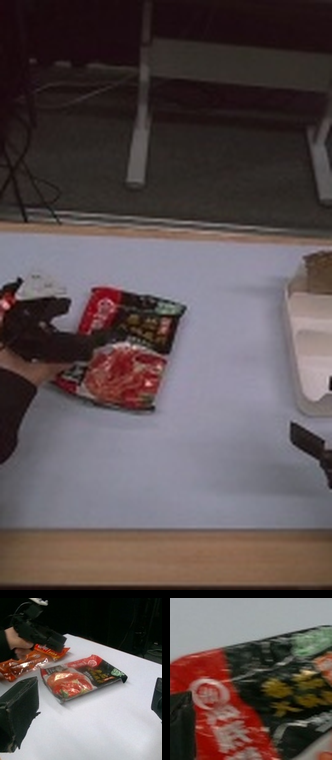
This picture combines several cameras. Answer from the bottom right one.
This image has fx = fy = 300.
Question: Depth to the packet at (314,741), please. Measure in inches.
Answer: Depth: 6.9 in.

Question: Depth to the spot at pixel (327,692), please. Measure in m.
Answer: I'd say 0.214 m.

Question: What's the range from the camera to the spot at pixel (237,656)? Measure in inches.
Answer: It's roughly 8.9 in from the lens.

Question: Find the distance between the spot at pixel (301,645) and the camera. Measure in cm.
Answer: About 24.2 cm.

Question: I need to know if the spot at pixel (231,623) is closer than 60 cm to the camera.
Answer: yes

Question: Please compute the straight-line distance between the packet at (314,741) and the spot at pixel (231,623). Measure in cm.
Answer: 16.1 cm

